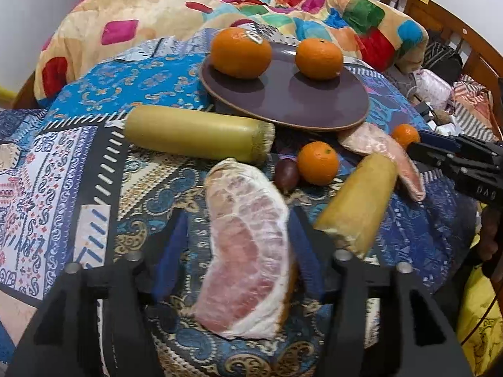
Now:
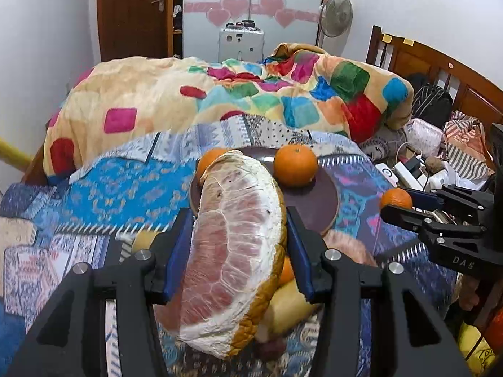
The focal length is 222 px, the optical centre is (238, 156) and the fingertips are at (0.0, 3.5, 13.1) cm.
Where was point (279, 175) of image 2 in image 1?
[302, 64]
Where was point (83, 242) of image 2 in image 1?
[65, 136]
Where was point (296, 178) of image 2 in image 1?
[321, 68]
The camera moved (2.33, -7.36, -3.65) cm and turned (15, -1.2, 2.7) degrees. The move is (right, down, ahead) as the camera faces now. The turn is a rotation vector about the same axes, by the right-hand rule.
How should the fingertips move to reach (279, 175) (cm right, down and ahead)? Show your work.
Match in image 1: (302, 64)
Lens distortion: too large to triangulate
Estimated depth: about 29.9 cm
Right of the camera = (x - centre x) * depth / focal length = (279 - 238) * 29.9 / 222 = 5.5 cm
Down from the camera = (y - centre y) * depth / focal length = (175 - 156) * 29.9 / 222 = 2.6 cm
From the fingertips = (right, down, depth) - fingertips = (5.5, 2.6, 29.9) - (0.0, 3.5, 13.1) = (5.5, -0.9, 16.8) cm
Would closing now pinch that exact spot? no
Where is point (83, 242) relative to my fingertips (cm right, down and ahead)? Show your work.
Match in image 1: (65, 136)
Lens distortion: too large to triangulate
Estimated depth: about 21.4 cm
Right of the camera: about -19.6 cm
Down from the camera: about 10.8 cm
From the fingertips = (right, down, depth) - fingertips = (-19.6, 10.8, 21.4) - (0.0, 3.5, 13.1) = (-19.6, 7.3, 8.3) cm
Would closing now pinch that exact spot? no
